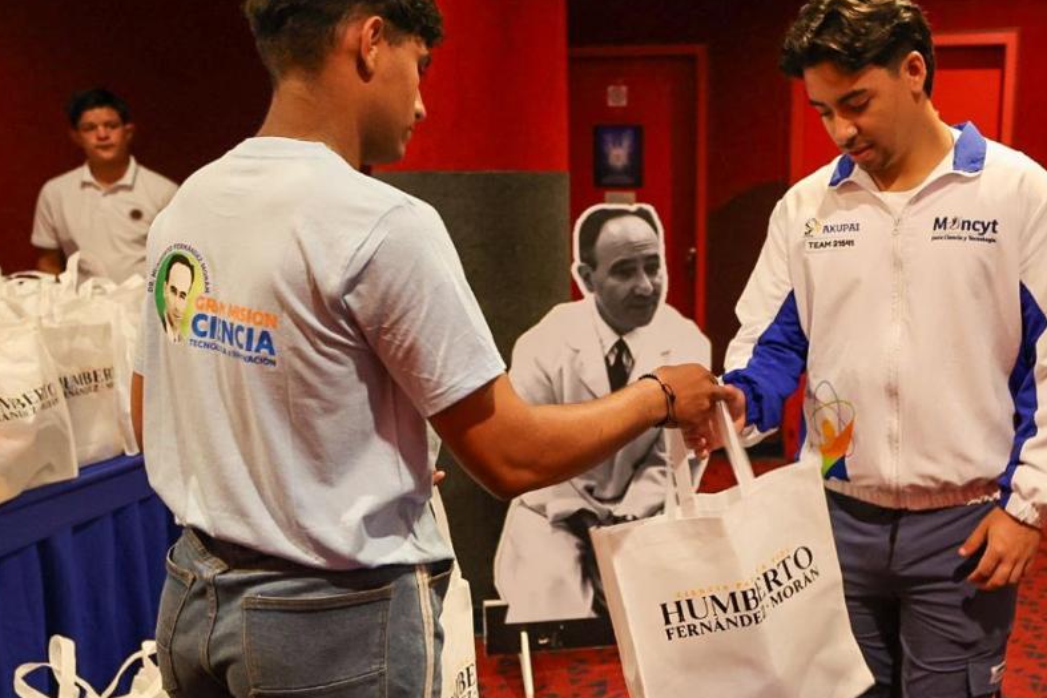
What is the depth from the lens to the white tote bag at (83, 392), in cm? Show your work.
Edge pixels: (73, 317), (112, 459)
Physical size across the line of sight ≈ 33.5 cm
Size in the image = sqrt((112 - 73)^2 + (459 - 317)^2) = 147 px
Focal length ≈ 980 px
Distance = focal length * physical size / size in the image = 980 * 33.5 / 147 = 223.3 cm
